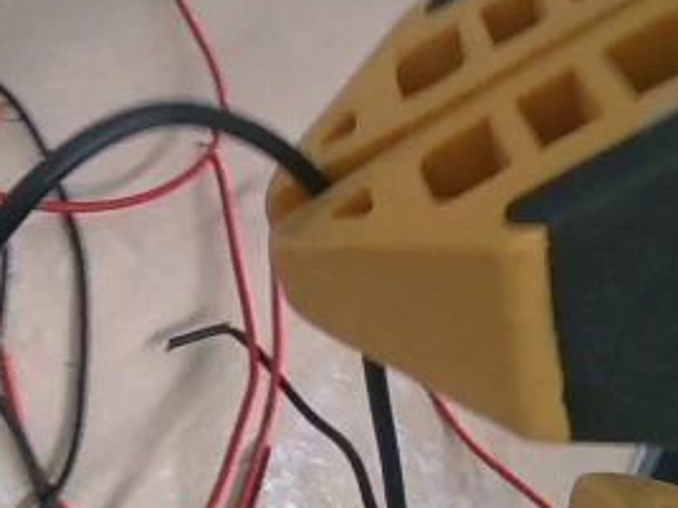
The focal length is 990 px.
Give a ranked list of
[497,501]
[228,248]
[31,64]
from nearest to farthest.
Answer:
1. [31,64]
2. [228,248]
3. [497,501]

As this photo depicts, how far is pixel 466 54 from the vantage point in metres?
0.127

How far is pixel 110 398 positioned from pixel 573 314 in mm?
218

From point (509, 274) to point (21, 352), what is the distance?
0.217m

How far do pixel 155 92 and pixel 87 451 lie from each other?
128 mm

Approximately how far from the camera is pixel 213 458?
31.7cm

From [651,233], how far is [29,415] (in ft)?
0.736

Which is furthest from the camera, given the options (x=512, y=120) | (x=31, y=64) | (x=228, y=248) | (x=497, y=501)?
(x=497, y=501)

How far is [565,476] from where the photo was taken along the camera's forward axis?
0.409m

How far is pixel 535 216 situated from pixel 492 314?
1.3 cm

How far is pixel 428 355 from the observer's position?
0.123 m

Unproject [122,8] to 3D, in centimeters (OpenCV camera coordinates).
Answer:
(-7.9, -8.9, 34.8)

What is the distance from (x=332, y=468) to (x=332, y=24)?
0.181 meters

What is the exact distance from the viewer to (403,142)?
0.123m

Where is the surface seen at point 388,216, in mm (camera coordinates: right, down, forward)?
(6, -5, 116)

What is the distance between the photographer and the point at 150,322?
0.318m

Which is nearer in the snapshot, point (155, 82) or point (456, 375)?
point (456, 375)

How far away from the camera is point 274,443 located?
0.333 metres

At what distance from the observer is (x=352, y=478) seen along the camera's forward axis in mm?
348

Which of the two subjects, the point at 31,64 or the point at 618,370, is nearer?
the point at 618,370

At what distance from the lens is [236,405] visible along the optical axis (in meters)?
0.328

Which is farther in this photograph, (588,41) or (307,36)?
(307,36)

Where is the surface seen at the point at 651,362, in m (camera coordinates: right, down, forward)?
(0.035, 0.012, 0.116)
